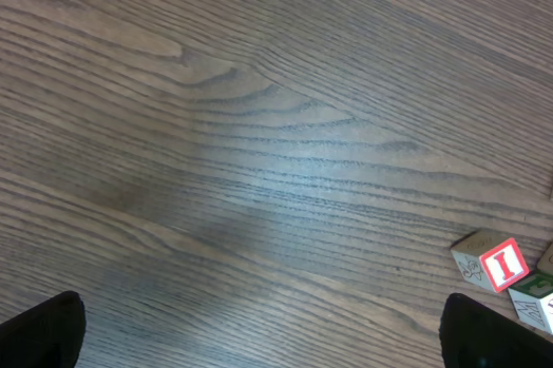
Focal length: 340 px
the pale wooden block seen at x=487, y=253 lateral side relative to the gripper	right
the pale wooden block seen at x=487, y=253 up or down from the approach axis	down
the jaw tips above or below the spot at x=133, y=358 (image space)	above
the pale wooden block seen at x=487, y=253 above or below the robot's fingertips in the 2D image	above
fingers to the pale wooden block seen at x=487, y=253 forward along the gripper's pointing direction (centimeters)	12.2
